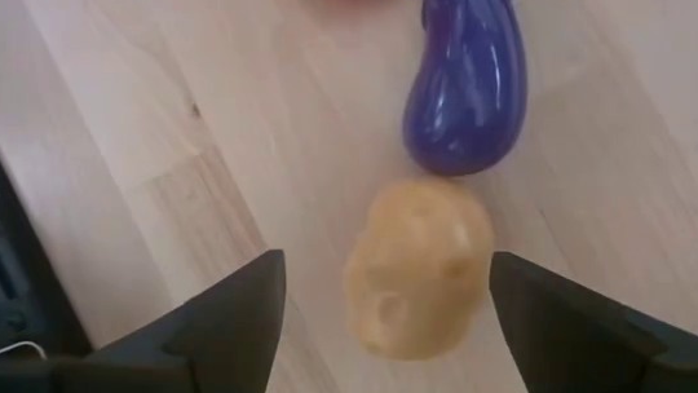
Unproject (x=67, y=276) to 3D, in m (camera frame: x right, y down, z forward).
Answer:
(-0.120, 0.034, 0.180)

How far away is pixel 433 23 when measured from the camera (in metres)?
0.120

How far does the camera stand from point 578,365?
3.00 inches

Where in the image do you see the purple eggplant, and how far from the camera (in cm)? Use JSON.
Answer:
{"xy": [471, 85], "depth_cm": 11.1}

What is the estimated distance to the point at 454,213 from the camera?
0.117 meters

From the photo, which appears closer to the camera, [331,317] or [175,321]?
[175,321]

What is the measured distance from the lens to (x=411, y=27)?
0.473 feet

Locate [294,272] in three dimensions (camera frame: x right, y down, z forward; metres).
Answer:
(-0.021, 0.028, 0.159)

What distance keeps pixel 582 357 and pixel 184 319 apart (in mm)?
70

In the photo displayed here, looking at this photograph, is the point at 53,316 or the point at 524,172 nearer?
the point at 524,172

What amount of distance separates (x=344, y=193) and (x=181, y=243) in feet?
0.227

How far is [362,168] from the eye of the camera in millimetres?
151

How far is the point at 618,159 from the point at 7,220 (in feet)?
0.779

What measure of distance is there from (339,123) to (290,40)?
3.5cm

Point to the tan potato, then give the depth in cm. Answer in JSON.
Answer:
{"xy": [418, 283], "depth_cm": 11.5}

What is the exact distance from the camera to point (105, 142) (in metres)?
0.171

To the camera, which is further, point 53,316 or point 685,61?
point 53,316

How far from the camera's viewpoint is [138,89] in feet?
0.546

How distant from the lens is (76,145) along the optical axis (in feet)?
0.571
